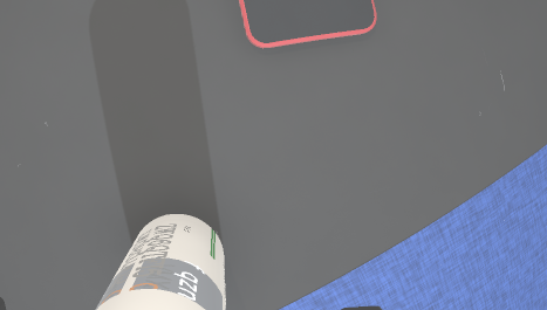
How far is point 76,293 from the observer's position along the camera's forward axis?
230 millimetres

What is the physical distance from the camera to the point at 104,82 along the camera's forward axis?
21.8 centimetres

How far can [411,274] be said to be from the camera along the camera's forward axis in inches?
36.66

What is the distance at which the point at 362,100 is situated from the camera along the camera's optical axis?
0.239 metres

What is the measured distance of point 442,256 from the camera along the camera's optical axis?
0.937m

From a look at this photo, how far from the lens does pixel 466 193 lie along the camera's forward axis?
256 mm

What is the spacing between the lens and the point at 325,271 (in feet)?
0.817

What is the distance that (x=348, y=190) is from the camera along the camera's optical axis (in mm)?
244

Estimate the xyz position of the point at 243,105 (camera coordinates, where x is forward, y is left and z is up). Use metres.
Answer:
(0.230, 0.017, 0.027)

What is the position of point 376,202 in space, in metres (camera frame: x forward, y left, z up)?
(0.248, -0.063, -0.028)

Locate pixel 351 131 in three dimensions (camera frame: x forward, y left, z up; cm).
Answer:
(24.0, -4.6, 1.4)

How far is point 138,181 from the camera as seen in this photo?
22.8 cm
